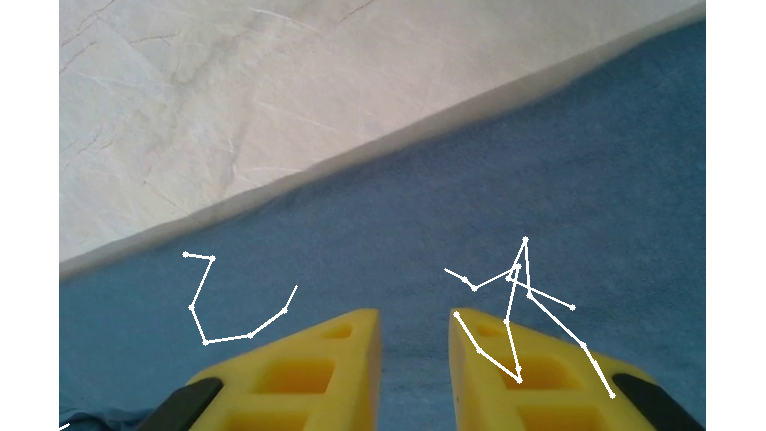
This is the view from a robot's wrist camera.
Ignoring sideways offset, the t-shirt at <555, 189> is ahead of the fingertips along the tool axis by 5.5 cm.
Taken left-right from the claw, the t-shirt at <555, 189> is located 4.6 cm to the right.
